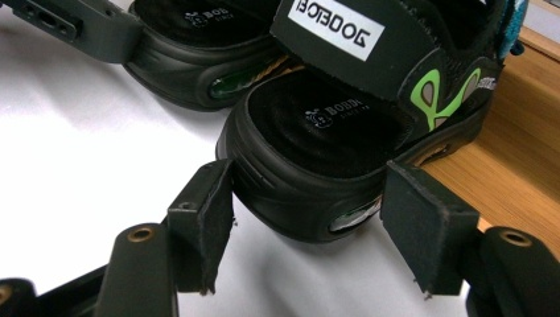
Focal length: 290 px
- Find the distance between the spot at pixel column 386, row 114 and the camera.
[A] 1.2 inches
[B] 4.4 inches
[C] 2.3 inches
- [B] 4.4 inches
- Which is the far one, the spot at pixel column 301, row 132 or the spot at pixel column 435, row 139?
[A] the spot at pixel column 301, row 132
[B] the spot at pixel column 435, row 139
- [B] the spot at pixel column 435, row 139
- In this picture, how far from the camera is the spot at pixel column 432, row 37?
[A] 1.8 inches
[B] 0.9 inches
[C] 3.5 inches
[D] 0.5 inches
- [C] 3.5 inches
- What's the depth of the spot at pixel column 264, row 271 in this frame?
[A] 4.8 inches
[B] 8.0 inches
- [A] 4.8 inches
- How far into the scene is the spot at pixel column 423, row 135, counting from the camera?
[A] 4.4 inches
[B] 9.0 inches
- [A] 4.4 inches
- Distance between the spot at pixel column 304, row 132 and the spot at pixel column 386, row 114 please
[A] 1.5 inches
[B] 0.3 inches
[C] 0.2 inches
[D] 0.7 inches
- [A] 1.5 inches
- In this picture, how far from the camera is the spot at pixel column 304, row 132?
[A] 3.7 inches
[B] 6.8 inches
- [A] 3.7 inches
